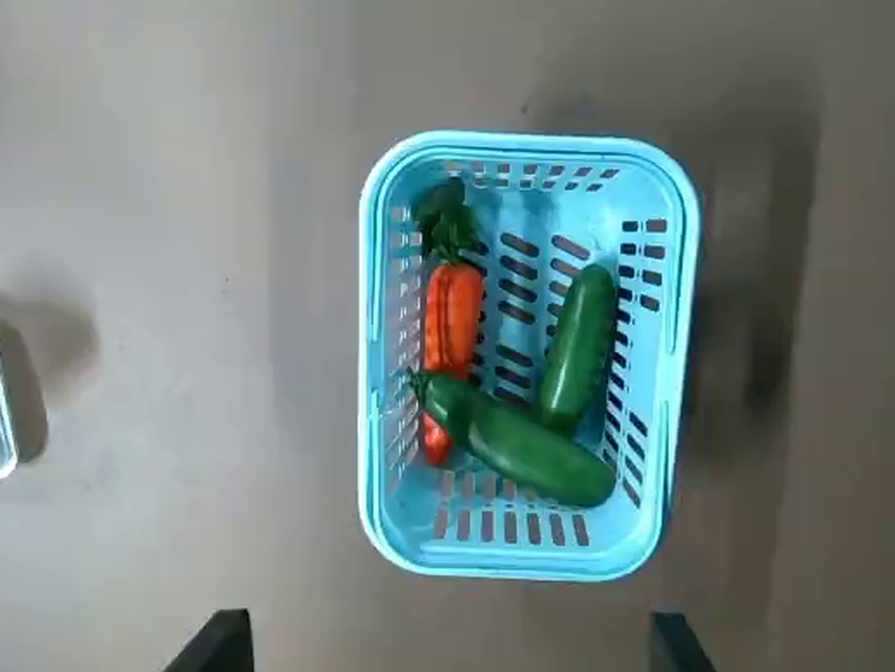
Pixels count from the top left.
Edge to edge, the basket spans 0.198 meters.
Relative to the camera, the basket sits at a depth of 0.533 meters.
